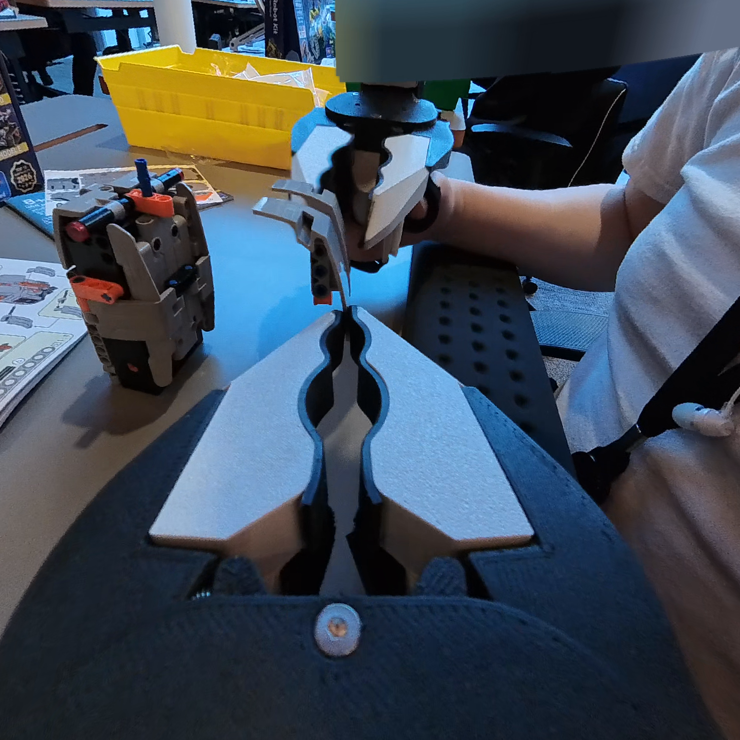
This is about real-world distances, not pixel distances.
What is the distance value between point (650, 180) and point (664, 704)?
37.7cm

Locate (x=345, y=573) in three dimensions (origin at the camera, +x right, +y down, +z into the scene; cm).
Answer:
(-1.2, 9.0, 18.5)

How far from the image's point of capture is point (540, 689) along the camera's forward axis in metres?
0.048

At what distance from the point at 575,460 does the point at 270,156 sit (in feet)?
1.684

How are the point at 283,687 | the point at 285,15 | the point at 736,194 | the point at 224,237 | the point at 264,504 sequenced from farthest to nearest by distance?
the point at 285,15
the point at 224,237
the point at 736,194
the point at 264,504
the point at 283,687

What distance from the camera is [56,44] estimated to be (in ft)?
6.722

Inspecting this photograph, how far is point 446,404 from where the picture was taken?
0.304 feet

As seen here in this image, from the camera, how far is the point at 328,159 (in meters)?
0.204

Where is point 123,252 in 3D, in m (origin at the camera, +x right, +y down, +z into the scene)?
(-0.111, -0.053, 0.172)

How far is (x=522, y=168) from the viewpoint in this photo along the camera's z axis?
1005mm

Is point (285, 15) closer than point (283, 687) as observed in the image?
No

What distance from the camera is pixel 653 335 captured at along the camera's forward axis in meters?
0.233

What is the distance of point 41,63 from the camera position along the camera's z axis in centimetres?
215.8

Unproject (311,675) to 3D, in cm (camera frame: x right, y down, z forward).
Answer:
(-0.7, 3.5, 4.8)

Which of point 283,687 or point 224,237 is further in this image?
point 224,237

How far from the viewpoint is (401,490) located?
7.3 cm

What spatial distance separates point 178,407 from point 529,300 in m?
1.355

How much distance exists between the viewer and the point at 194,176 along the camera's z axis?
483 mm

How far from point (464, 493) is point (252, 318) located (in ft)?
0.858

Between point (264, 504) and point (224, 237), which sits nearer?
point (264, 504)

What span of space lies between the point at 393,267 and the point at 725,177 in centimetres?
23.8

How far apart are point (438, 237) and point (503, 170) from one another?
32.19 inches

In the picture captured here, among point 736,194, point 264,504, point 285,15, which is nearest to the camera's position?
point 264,504
